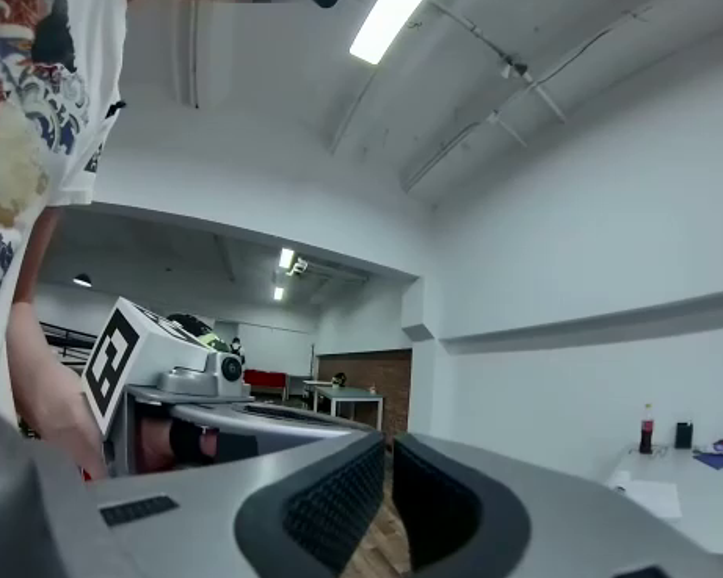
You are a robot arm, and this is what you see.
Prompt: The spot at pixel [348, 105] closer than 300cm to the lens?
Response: yes

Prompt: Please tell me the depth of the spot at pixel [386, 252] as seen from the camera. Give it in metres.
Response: roughly 2.420m

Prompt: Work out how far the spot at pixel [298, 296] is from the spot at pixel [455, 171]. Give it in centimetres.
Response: roughly 525.9cm

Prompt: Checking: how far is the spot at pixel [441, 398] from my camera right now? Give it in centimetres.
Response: roughly 205.3cm

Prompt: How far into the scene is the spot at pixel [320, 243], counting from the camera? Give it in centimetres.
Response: roughly 218.3cm

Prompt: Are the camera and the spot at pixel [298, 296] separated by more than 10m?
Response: no

